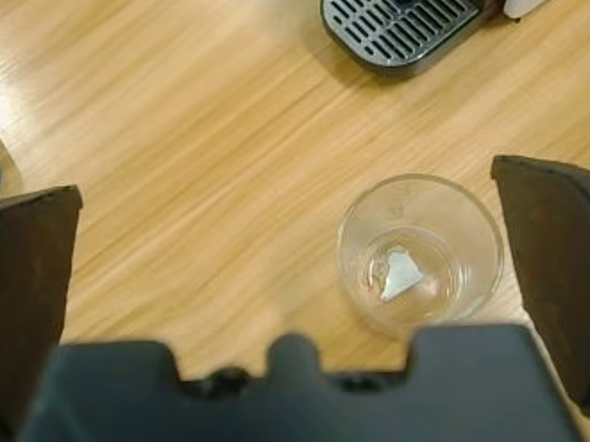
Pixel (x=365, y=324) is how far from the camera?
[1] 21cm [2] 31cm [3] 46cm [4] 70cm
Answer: 2
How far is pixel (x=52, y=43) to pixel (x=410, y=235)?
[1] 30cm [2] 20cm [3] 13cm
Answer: 1
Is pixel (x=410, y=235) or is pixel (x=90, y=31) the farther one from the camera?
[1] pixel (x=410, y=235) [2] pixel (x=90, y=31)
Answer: 2
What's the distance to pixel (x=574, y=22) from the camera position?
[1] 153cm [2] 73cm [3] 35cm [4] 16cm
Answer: 3
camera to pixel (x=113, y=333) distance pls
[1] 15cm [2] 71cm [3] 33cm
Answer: 3
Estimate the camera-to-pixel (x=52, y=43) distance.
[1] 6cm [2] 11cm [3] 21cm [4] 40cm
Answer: 4
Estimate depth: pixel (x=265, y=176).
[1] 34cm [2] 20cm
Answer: 1
